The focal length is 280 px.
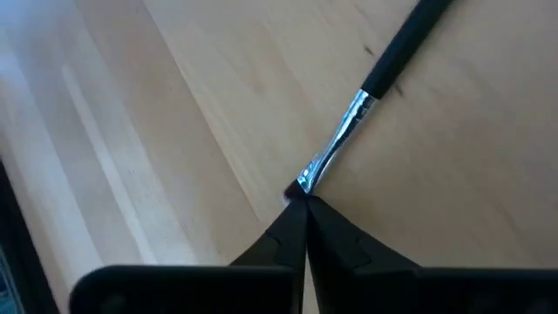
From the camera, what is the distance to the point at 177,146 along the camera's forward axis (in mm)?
131

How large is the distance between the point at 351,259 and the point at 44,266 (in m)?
0.28

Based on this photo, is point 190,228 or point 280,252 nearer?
point 280,252

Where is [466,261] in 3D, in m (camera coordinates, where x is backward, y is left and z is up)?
(-0.079, -0.052, -0.028)

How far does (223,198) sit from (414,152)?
0.252 ft

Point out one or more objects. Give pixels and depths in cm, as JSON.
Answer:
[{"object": "black handle", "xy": [405, 44], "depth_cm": 7.7}]

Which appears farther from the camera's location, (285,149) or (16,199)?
(16,199)

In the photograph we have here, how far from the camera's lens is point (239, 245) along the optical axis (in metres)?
0.12

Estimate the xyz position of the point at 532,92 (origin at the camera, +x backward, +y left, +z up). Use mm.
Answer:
(-67, -60, 16)

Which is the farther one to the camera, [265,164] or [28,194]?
[28,194]

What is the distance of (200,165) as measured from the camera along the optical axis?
0.12m

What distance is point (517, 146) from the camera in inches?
2.73

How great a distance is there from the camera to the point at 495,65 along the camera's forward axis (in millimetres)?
69

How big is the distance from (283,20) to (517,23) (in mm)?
64

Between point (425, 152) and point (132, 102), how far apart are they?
0.441ft

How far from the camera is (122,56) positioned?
0.464ft

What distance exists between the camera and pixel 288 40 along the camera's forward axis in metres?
0.10

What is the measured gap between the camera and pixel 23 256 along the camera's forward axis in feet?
0.80
